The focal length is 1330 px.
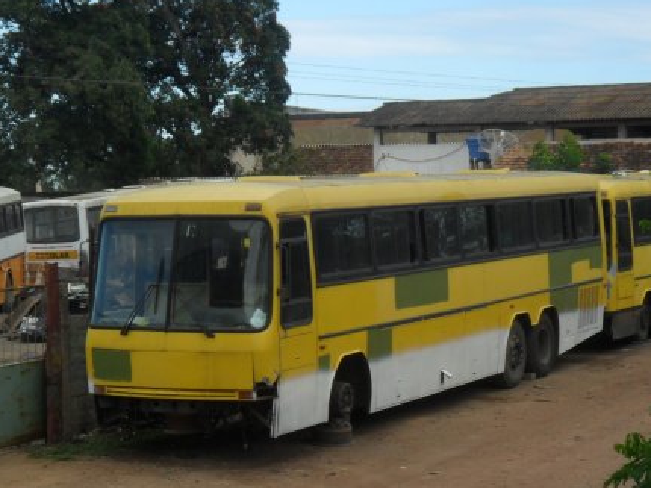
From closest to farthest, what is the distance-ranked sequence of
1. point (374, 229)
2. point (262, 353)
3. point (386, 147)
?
point (262, 353) → point (374, 229) → point (386, 147)

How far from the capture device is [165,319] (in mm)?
13407

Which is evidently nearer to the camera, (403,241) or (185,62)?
(403,241)

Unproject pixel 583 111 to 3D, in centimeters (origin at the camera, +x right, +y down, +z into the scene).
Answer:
(929, -477, 4817)

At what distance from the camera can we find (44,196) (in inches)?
1742

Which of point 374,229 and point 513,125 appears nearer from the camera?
point 374,229

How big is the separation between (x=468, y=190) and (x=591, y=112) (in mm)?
30839

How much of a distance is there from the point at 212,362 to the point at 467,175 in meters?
7.51

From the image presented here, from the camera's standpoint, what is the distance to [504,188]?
19.1 m

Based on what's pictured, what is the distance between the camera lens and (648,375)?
791 inches

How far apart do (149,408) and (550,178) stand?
9443 millimetres

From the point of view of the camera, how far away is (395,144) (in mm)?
50793

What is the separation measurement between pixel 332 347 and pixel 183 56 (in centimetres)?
3724

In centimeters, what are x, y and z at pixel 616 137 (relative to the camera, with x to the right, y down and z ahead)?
(1046, -383, 4806)

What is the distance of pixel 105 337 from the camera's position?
535 inches

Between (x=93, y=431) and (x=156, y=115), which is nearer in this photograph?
(x=93, y=431)

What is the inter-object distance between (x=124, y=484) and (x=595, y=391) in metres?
8.11

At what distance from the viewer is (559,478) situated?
12986 mm

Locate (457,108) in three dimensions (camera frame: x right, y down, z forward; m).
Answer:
(5.14, -5.26, 51.88)

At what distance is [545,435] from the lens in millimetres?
15343

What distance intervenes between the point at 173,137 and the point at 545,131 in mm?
13741

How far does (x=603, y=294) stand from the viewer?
2211cm

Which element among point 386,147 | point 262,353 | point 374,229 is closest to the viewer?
point 262,353
